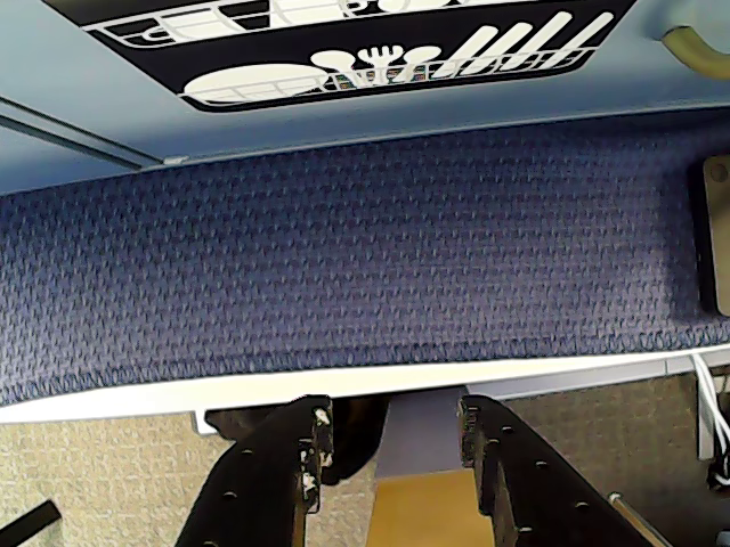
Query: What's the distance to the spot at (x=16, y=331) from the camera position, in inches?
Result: I'd estimate 10.7 inches.
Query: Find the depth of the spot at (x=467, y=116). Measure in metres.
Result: It's about 0.248 metres away.
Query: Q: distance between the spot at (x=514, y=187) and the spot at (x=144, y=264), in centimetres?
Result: Around 13.5 centimetres, point to point.
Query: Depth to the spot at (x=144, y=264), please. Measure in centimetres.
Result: Approximately 26.6 centimetres.
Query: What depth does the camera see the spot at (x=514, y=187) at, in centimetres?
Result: Maybe 26.2 centimetres.
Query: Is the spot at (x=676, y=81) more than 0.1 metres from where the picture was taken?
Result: yes
